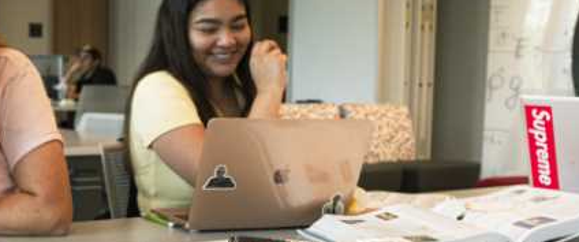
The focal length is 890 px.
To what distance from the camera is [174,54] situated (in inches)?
89.0

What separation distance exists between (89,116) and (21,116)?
2.98 meters

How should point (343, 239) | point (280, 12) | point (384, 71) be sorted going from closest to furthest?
1. point (343, 239)
2. point (384, 71)
3. point (280, 12)

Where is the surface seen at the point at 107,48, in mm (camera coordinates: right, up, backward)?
(-2124, 849, -10227)

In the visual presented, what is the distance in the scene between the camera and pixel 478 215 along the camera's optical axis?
1.77 m

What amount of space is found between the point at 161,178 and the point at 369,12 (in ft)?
14.2

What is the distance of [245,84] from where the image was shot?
2.45 metres

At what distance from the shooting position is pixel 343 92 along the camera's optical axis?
6.60 m

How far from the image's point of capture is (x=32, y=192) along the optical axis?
1695 mm

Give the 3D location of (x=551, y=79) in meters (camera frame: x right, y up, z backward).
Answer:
(1.56, 0.25, -5.67)

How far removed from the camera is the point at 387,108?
5245 millimetres

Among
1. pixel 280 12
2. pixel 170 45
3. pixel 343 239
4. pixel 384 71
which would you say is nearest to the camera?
pixel 343 239

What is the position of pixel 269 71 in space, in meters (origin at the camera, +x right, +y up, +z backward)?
(-0.05, 0.13, -2.34)

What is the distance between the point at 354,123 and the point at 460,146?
4.75 m

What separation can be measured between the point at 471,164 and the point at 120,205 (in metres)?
3.43

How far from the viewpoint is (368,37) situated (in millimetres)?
6356

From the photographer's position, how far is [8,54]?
1808 millimetres

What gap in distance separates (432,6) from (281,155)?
4.76 meters

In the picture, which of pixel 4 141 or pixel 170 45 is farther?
pixel 170 45

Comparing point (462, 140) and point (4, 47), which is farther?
point (462, 140)

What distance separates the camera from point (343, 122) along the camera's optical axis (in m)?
1.75

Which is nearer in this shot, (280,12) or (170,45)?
(170,45)

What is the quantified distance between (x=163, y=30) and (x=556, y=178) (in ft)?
3.29
